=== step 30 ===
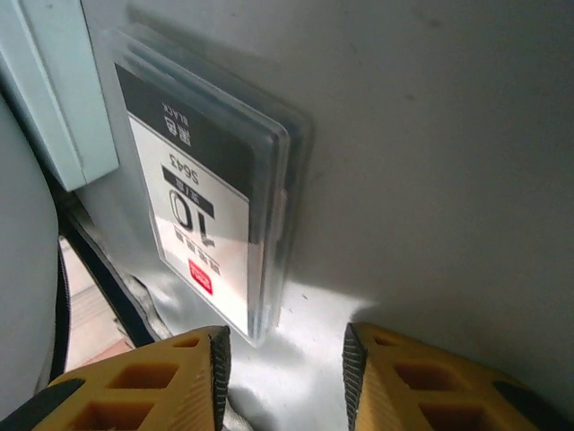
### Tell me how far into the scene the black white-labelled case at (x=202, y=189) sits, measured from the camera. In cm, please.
8.9

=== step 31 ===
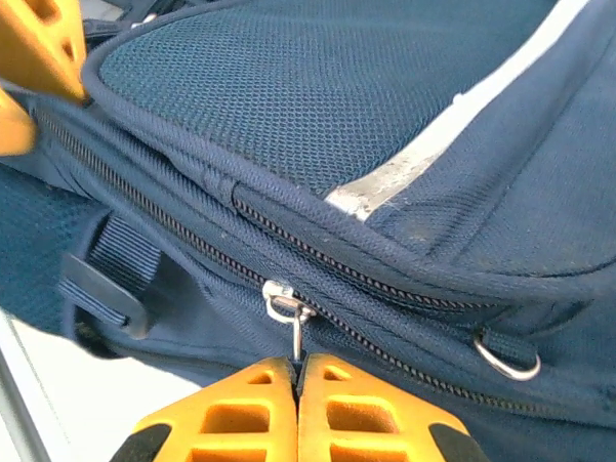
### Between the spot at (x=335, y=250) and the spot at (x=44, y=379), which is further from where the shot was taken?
spot at (x=44, y=379)

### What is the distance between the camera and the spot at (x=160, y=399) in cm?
22.0

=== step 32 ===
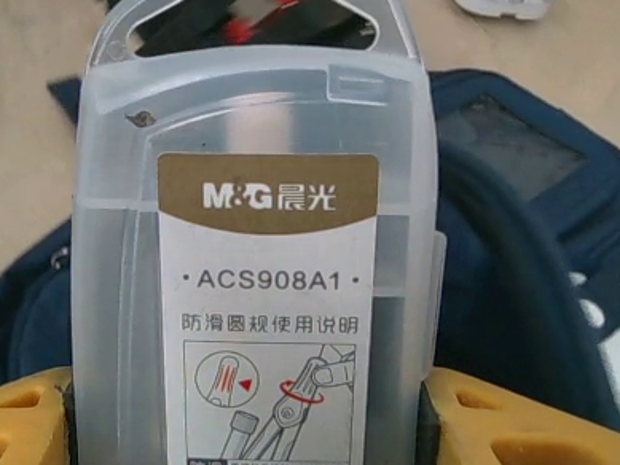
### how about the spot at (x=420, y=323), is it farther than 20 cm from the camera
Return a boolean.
false

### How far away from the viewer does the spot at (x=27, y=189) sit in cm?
39.3

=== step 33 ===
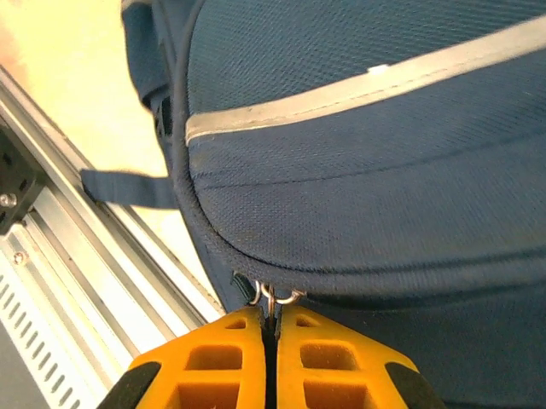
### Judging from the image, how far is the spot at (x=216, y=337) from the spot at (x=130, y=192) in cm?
20.1

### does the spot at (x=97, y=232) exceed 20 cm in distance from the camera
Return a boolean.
true

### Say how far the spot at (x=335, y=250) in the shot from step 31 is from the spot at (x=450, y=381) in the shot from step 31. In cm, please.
4.5

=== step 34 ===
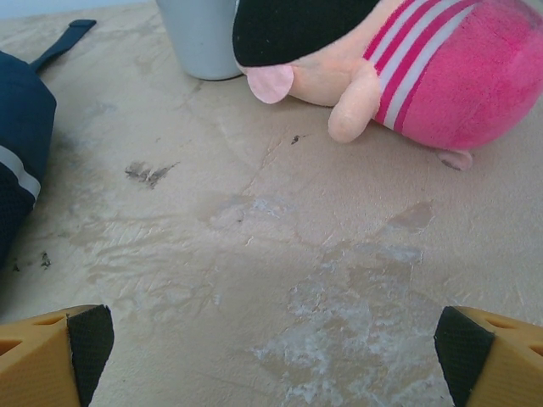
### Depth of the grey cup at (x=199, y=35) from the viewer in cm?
22.6

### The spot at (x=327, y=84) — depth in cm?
19.0

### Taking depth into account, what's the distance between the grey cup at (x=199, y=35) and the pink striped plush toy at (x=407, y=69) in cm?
14.1

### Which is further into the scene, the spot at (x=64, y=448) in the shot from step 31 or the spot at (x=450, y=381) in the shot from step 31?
spot at (x=64, y=448) in the shot from step 31

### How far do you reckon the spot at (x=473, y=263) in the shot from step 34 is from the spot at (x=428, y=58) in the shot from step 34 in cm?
10.2

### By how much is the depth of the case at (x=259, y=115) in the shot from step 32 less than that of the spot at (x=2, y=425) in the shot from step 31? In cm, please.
14.9

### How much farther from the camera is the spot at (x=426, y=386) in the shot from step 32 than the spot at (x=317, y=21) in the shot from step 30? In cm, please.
2.6

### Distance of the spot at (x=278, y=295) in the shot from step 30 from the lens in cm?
10.7

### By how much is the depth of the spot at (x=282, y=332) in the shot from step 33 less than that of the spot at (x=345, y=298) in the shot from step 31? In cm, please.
2.1

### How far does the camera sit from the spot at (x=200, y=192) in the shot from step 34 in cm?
20.0

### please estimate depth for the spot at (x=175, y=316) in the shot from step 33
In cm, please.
22.5

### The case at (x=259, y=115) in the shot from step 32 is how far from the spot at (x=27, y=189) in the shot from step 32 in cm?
36.5

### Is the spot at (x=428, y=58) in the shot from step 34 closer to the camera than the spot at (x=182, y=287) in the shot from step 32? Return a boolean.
false

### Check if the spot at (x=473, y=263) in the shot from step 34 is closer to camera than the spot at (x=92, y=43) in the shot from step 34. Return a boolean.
true

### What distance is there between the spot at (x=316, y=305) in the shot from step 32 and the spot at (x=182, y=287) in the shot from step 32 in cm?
1.7

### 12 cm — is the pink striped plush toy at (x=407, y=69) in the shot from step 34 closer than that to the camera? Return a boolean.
false

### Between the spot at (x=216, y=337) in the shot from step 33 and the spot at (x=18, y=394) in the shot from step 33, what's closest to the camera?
spot at (x=216, y=337) in the shot from step 33

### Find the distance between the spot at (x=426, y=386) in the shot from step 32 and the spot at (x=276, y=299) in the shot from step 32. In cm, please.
2.5

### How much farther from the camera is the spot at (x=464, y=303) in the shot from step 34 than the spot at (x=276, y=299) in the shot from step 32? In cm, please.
6.9

